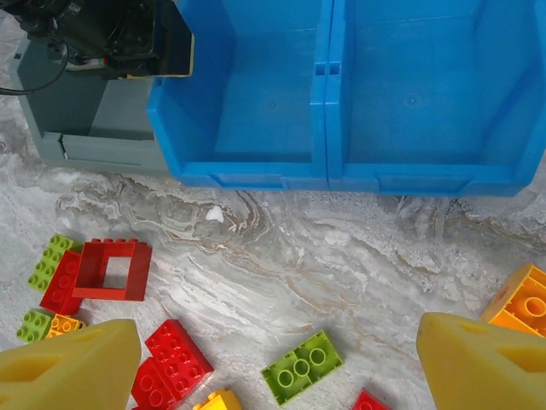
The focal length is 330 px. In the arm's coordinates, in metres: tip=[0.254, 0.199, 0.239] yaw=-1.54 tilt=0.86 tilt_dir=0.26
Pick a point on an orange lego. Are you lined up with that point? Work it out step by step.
Orange lego: at (518, 307)
Where the gripper would land, going straight down: (343, 338)
Error right in the image ~ 0.129 m
Error up in the image ~ 0.017 m
Image right, in the arm's axes = (cos(yaw), sin(yaw)) = (cos(-1.54), sin(-1.54)) = (0.031, -1.000)
Image up, in the arm's axes = (-sin(yaw), cos(yaw)) = (1.000, 0.031)
Move = error right * image right + error up * image up = 0.129 * (0.031, -1.000) + 0.017 * (1.000, 0.031) = (0.021, -0.128) m
Target = tip + move = (0.254, 0.199) + (0.021, -0.128) = (0.275, 0.071) m
Distance to move = sqrt(0.021**2 + (-0.128)**2) = 0.130 m
Lined up (within 0.02 m)? 0.130 >= 0.02, so no
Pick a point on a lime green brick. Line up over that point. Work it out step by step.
Lime green brick: at (305, 365)
Where the gripper would land, going straight down: (343, 338)
Error right in the image ~ -0.031 m
Error up in the image ~ -0.020 m
Image right, in the arm's axes = (cos(yaw), sin(yaw)) = (cos(-1.54), sin(-1.54)) = (0.031, -1.000)
Image up, in the arm's axes = (-sin(yaw), cos(yaw)) = (1.000, 0.031)
Move = error right * image right + error up * image up = -0.031 * (0.031, -1.000) + (-0.020) * (1.000, 0.031) = (-0.021, 0.030) m
Target = tip + move = (0.254, 0.199) + (-0.021, 0.030) = (0.233, 0.229) m
Distance to move = sqrt((-0.021)**2 + 0.030**2) = 0.037 m
Lined up already (within 0.02 m)? 0.037 >= 0.02, so no
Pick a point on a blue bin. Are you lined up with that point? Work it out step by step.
Blue bin: at (240, 124)
Where the gripper would land, going straight down: (343, 338)
Error right in the image ~ -0.089 m
Error up in the image ~ 0.223 m
Image right, in the arm's axes = (cos(yaw), sin(yaw)) = (cos(-1.54), sin(-1.54)) = (0.031, -1.000)
Image up, in the arm's axes = (-sin(yaw), cos(yaw)) = (1.000, 0.031)
Move = error right * image right + error up * image up = -0.089 * (0.031, -1.000) + 0.223 * (1.000, 0.031) = (0.220, 0.096) m
Target = tip + move = (0.254, 0.199) + (0.220, 0.096) = (0.474, 0.295) m
Distance to move = sqrt(0.220**2 + 0.096**2) = 0.240 m
Lined up (within 0.02 m)? 0.240 >= 0.02, so no
